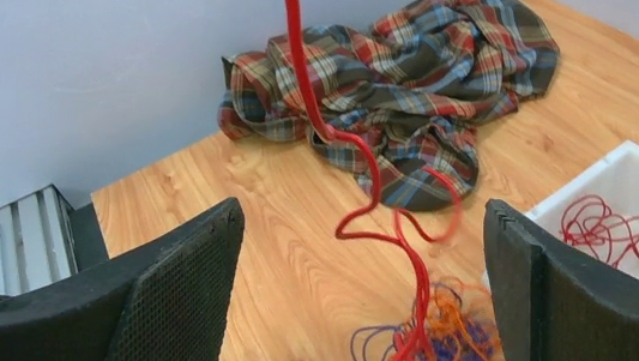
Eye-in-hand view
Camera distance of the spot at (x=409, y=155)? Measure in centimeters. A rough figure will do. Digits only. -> 56
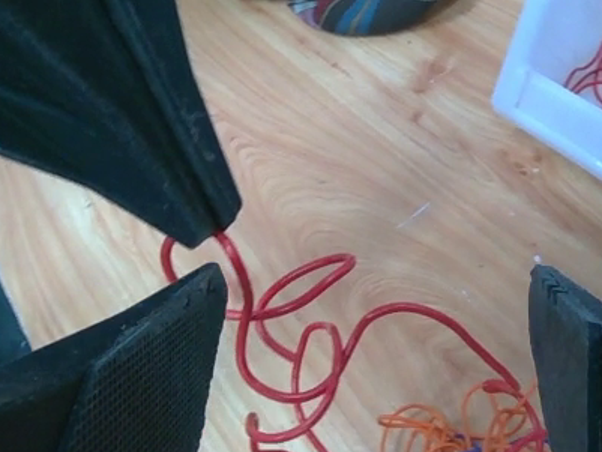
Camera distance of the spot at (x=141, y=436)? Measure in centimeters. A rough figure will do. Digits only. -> 11
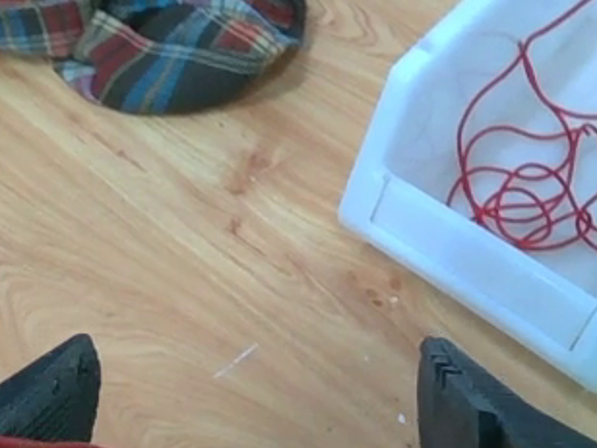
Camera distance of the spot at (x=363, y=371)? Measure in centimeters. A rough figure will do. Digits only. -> 33
